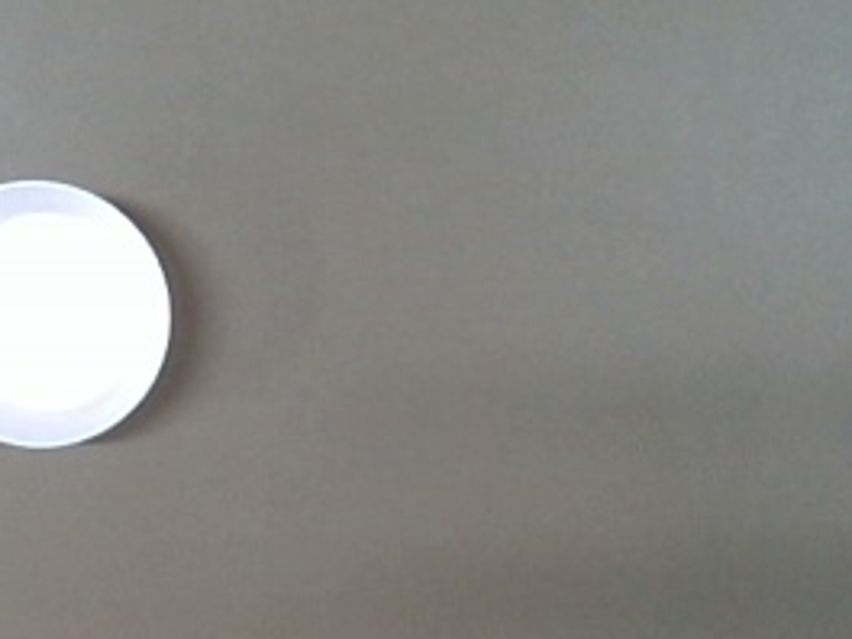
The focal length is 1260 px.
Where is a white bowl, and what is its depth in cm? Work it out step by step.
Position in the image: (37, 292)
Opposite edges: (37, 182), (37, 446)
Span in pixels = 446 − 182 = 264 px
Actual span ≈ 12.2 cm
Distance = focal length × actual span / span in pixels = 1260 × 12.2 / 264 = 58.2 cm
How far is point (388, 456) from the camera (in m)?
0.616
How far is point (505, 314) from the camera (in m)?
0.605
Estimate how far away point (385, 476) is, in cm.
61.8
